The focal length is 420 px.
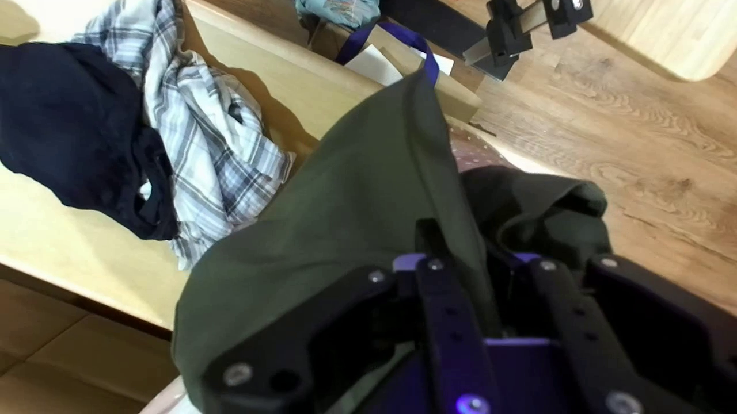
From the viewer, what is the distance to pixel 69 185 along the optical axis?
1.839ft

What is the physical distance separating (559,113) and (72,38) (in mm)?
985

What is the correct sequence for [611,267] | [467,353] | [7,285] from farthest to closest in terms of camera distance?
[7,285]
[611,267]
[467,353]

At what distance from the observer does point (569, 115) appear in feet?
3.412

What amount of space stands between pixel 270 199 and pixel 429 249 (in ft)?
1.504

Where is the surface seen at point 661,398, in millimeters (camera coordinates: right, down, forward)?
(48, 32, 71)

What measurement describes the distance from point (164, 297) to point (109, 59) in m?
0.360

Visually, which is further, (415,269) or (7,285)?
(7,285)

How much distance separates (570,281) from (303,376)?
7.0 centimetres

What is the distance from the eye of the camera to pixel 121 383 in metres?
0.890

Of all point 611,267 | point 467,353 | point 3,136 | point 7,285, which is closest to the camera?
point 467,353

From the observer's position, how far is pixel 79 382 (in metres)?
0.854

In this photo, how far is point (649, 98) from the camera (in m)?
1.027

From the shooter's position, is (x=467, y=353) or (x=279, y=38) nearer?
(x=467, y=353)

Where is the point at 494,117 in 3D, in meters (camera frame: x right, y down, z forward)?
(0.304, -0.224, 1.036)

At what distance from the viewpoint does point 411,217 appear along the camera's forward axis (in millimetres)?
167

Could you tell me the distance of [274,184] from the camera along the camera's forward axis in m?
0.562

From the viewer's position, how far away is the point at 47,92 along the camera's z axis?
0.531 meters

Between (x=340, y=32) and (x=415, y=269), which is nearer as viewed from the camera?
(x=415, y=269)

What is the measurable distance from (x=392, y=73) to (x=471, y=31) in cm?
24.6

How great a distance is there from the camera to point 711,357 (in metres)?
0.091

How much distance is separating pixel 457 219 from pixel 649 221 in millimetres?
1165

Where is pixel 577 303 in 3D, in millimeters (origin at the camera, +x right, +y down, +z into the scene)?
(48, 23, 99)
